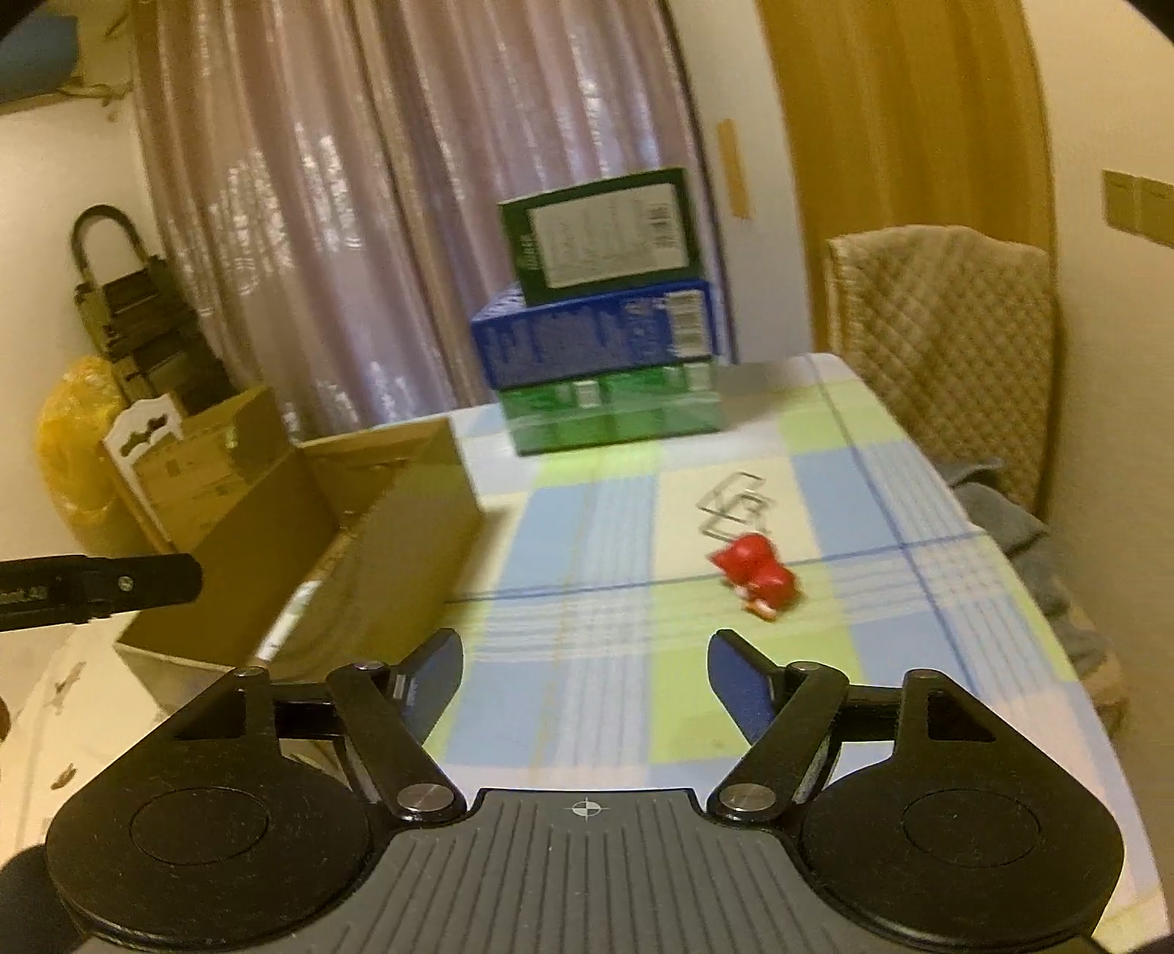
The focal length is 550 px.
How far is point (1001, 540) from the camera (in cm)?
63.3
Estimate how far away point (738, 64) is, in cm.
68.3
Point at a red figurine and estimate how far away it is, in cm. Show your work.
Position in the image: (752, 568)
Opposite edges: (733, 541), (781, 609)
Apparent size = √((781 − 733)² + (609 − 541)²) = 83 px
True size ≈ 6.5 cm
Depth = focal length × true size / apparent size = 550 × 6.5 / 83 = 43.1 cm
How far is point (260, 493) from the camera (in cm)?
52.5
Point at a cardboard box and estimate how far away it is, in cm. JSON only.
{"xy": [336, 561], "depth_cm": 35.2}
